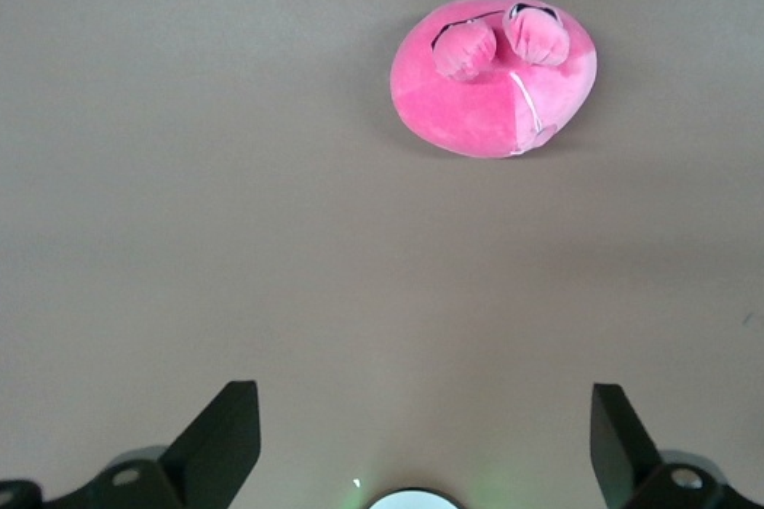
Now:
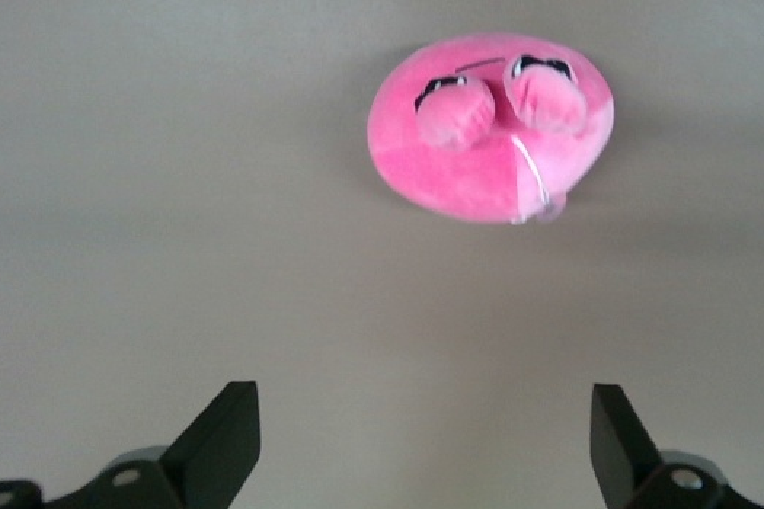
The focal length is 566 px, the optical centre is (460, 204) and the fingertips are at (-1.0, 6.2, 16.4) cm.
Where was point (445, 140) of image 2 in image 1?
[457, 68]
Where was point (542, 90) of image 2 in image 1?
[533, 26]
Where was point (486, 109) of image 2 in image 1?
[489, 42]
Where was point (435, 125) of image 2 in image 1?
[449, 56]
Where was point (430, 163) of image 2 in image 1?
[443, 100]
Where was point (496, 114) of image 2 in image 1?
[498, 51]
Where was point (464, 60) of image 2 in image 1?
[472, 13]
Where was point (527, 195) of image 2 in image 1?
[524, 126]
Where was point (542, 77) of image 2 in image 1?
[533, 16]
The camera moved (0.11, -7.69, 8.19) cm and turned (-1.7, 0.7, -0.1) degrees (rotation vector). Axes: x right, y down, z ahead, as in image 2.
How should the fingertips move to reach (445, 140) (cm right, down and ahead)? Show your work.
Same point in image 1: (457, 68)
Lens distortion: small
Corrected for the turn = (457, 68) rotated by (1.7, -0.7, 0.1) degrees = (450, 50)
Disparity in y = 50 − 140 = -90 px
Pixels from centre = 50 − 204 = -154 px
Depth = (focal length × move down − pixels from centre × move ahead) / disparity = (566 × (-7.69) − (-154) × 8.19) / (-90) = (-4352.54 − (-1261.26)) / (-90) = -3091.28 / (-90) = 34.3 cm
Right of the camera = (x − centre x) × depth / focal length = (445 − 460) × 34.3 / 566 = -0.9 cm
Down from the camera = (y − centre y) × depth / focal length = (140 − 204) × 34.3 / 566 = -3.9 cm
From the fingertips = (right, down, depth) − fingertips = (-0.9, -3.9, 34.3) − (-1.0, 6.2, 16.4) = (0.1, -10.1, 17.9) cm
Between the fingers? no
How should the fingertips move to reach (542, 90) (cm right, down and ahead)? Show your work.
Same point in image 1: (533, 26)
Lens distortion: small
Corrected for the turn = (533, 26) rotated by (1.7, -0.7, 0.1) degrees = (527, 8)
Disparity in y = 8 − 90 = -82 px
Pixels from centre = 8 − 204 = -196 px
Depth = (focal length × move down − pixels from centre × move ahead) / disparity = (566 × (-7.69) − (-196) × 8.19) / (-82) = (-4352.54 − (-1605.24)) / (-82) = -2747.3 / (-82) = 33.5 cm
Right of the camera = (x − centre x) × depth / focal length = (542 − 460) × 33.5 / 566 = 4.9 cm
Down from the camera = (y − centre y) × depth / focal length = (90 − 204) × 33.5 / 566 = -6.7 cm
From the fingertips = (right, down, depth) − fingertips = (4.9, -6.7, 33.5) − (-1.0, 6.2, 16.4) = (5.9, -12.9, 17.1) cm
Between the fingers? no
